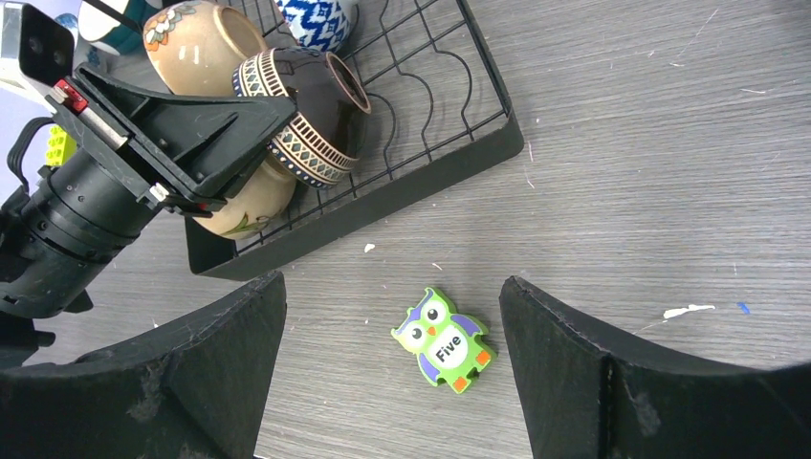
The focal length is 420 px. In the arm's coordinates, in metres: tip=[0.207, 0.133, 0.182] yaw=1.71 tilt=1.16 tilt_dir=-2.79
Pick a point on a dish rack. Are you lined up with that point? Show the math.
Dish rack: at (443, 131)
Where the gripper would land, going straight down: (501, 309)
Error right in the image ≈ -0.036 m
Error up in the image ≈ 0.144 m
Image right, in the arm's axes = (cos(yaw), sin(yaw)) = (cos(1.71), sin(1.71)) = (-0.139, 0.990)
Image up, in the arm's axes = (-sin(yaw), cos(yaw)) = (-0.990, -0.139)
Move = error right × image right + error up × image up = -0.036 × (-0.139, 0.990) + 0.144 × (-0.990, -0.139) = (-0.138, -0.056) m
Target = tip + move = (0.207, 0.133) + (-0.138, -0.056) = (0.069, 0.077) m
Length of the move = √((-0.138)² + (-0.056)²) = 0.149 m
Lined up (within 0.02 m)? 0.149 ≥ 0.02, so no
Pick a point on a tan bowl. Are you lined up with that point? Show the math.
Tan bowl: at (201, 35)
Where the gripper would land, going straight down: (501, 309)
Error right in the image ≈ -0.214 m
Error up in the image ≈ 0.228 m
Image right, in the arm's axes = (cos(yaw), sin(yaw)) = (cos(1.71), sin(1.71)) = (-0.139, 0.990)
Image up, in the arm's axes = (-sin(yaw), cos(yaw)) = (-0.990, -0.139)
Move = error right × image right + error up × image up = -0.214 × (-0.139, 0.990) + 0.228 × (-0.990, -0.139) = (-0.196, -0.244) m
Target = tip + move = (0.207, 0.133) + (-0.196, -0.244) = (0.011, -0.111) m
Length of the move = √((-0.196)² + (-0.244)²) = 0.313 m
Lined up (within 0.02 m)? 0.313 ≥ 0.02, so no
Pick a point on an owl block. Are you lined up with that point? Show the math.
Owl block: at (440, 334)
Where the gripper would land, going straight down: (501, 309)
Error right in the image ≈ -0.041 m
Error up in the image ≈ -0.018 m
Image right, in the arm's axes = (cos(yaw), sin(yaw)) = (cos(1.71), sin(1.71)) = (-0.139, 0.990)
Image up, in the arm's axes = (-sin(yaw), cos(yaw)) = (-0.990, -0.139)
Move = error right × image right + error up × image up = -0.041 × (-0.139, 0.990) + (-0.018) × (-0.990, -0.139) = (0.024, -0.038) m
Target = tip + move = (0.207, 0.133) + (0.024, -0.038) = (0.231, 0.095) m
Length of the move = √(0.024² + (-0.038)²) = 0.045 m
Lined up (within 0.02 m)? 0.045 ≥ 0.02, so no
